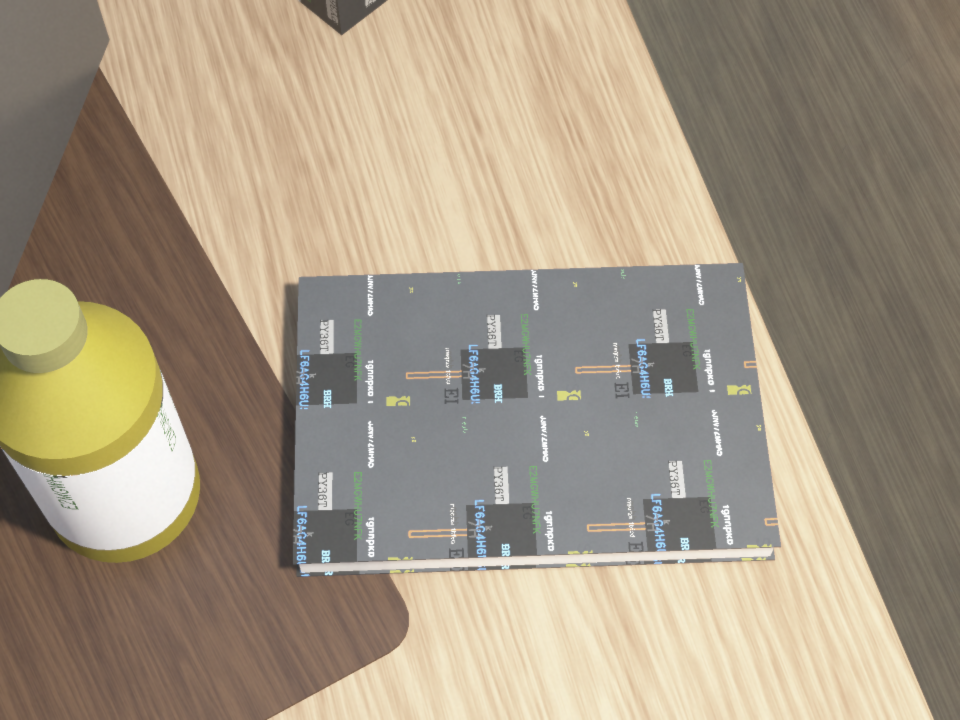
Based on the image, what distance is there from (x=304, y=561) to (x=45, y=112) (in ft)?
0.817

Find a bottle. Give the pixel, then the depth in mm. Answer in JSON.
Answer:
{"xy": [92, 424], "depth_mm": 560}

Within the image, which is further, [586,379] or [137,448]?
[586,379]

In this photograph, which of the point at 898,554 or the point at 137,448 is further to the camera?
the point at 898,554

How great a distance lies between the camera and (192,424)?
685 millimetres

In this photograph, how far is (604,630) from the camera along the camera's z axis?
0.643 metres

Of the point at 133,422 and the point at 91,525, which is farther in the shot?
the point at 91,525

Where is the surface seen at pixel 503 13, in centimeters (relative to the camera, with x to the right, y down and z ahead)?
(1.2, -17.6, 79.6)

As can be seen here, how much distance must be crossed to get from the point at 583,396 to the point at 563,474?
38 mm

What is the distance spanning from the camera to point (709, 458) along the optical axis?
2.165 feet

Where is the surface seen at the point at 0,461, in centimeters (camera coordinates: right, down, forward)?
(-20.7, 4.4, 67.7)

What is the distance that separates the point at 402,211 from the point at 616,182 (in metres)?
0.103

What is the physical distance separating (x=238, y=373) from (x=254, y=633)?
12.1 centimetres

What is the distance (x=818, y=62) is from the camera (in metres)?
0.877

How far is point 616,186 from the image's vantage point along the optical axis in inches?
29.37

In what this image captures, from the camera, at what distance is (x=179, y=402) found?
0.690m

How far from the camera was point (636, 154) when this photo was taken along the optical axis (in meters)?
0.755

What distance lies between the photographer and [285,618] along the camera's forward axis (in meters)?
0.643
